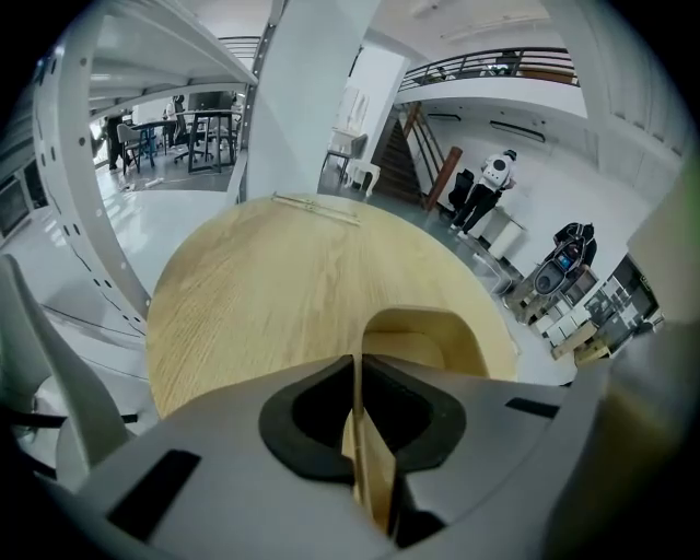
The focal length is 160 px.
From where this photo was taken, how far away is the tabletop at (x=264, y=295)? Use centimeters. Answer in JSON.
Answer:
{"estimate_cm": 18.4}
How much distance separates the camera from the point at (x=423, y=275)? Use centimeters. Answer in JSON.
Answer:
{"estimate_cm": 30.7}
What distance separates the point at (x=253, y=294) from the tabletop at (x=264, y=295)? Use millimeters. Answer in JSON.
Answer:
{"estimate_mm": 14}
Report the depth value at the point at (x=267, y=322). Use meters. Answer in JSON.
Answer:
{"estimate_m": 0.162}
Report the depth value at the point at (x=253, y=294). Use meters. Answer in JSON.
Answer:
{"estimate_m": 0.180}
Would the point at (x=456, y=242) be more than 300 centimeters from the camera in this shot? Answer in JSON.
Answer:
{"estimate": false}
